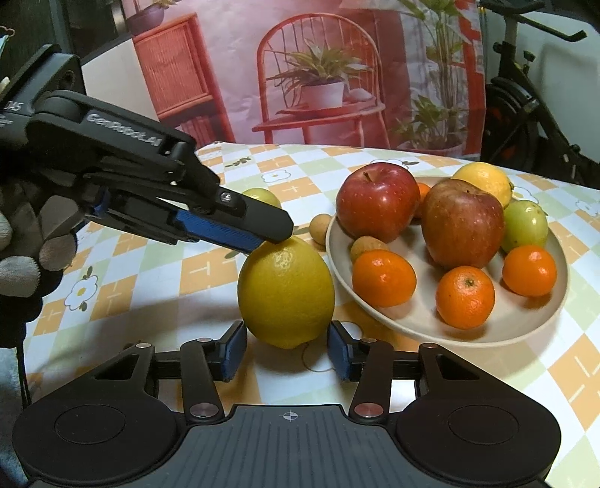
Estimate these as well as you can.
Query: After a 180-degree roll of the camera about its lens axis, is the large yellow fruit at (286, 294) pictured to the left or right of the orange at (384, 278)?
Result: Right.
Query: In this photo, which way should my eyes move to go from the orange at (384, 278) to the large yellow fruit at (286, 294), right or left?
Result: Left.
